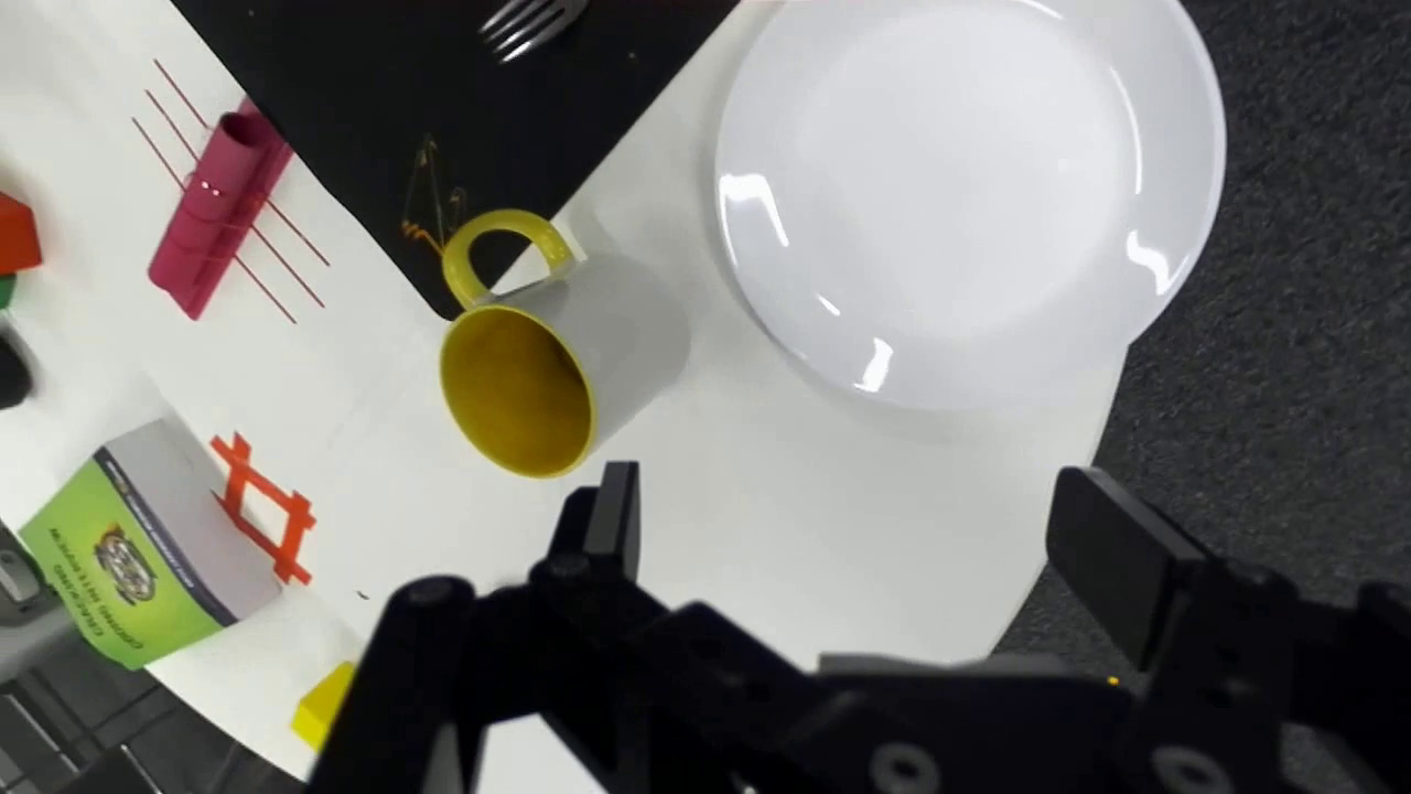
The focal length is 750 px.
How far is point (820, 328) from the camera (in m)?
0.362
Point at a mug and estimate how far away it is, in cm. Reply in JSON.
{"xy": [556, 376], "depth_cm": 39.4}
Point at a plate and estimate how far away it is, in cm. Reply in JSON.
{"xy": [972, 145], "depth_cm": 30.6}
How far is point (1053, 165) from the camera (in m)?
0.298
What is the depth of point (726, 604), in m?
0.454
